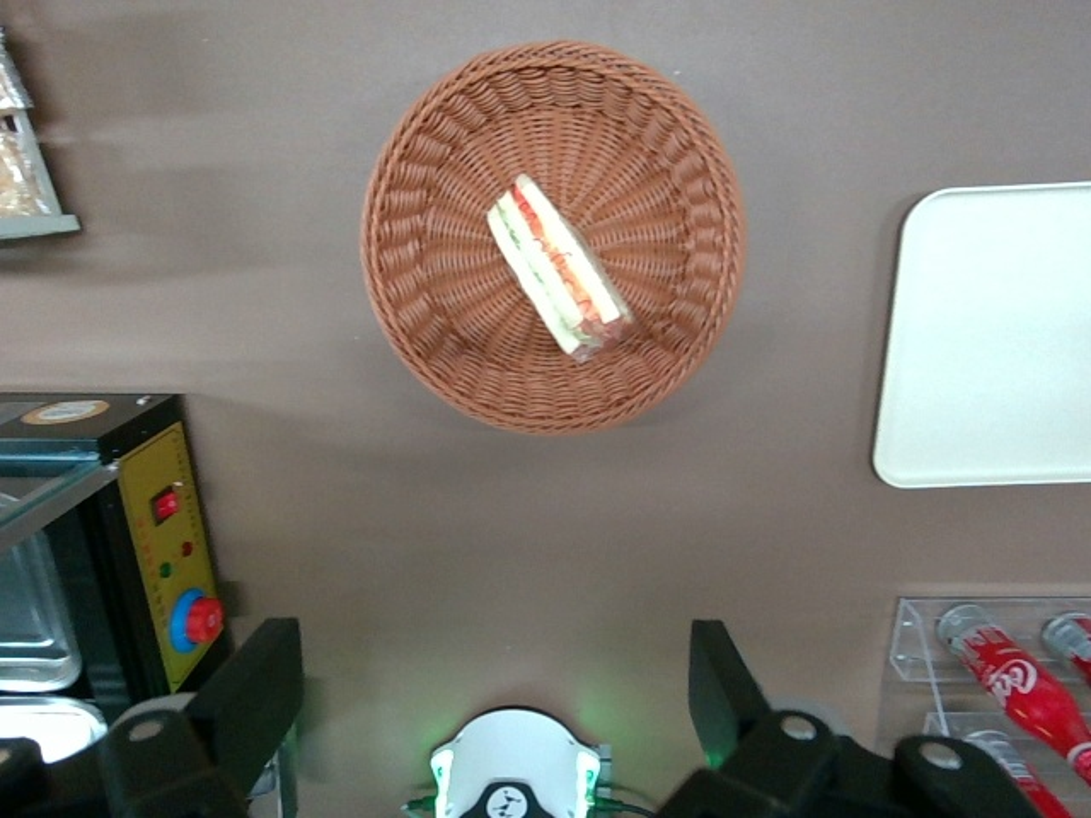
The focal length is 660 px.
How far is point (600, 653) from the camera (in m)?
0.695
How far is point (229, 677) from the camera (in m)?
0.120
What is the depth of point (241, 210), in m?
0.552
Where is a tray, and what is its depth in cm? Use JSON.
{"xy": [998, 331], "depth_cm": 57.1}
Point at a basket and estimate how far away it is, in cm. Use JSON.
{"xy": [427, 324], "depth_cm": 55.5}
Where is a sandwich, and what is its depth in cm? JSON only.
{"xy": [559, 271], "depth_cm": 46.1}
